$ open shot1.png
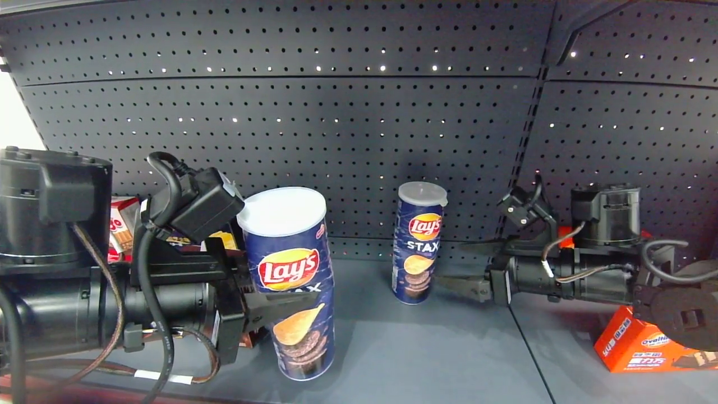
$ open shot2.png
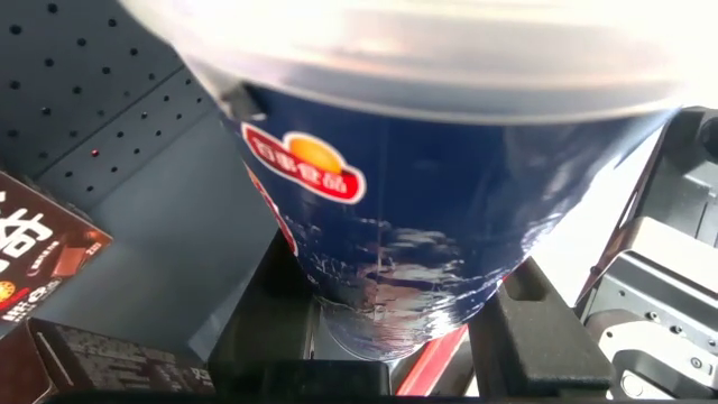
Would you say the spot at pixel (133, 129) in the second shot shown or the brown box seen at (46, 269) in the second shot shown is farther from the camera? the spot at pixel (133, 129) in the second shot shown
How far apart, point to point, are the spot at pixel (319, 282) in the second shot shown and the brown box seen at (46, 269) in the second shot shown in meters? approx. 0.299 m
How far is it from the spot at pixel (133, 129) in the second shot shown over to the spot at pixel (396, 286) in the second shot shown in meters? approx. 0.329 m
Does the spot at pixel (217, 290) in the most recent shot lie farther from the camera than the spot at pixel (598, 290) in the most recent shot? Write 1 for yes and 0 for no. 0
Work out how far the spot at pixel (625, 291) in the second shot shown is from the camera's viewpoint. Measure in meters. approx. 0.407 m
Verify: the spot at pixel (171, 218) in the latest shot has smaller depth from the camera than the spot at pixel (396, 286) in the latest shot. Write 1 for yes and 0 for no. 0
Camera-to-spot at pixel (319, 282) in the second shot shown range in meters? approx. 0.078 m
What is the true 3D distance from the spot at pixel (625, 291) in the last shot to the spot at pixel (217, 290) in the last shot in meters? approx. 0.427 m
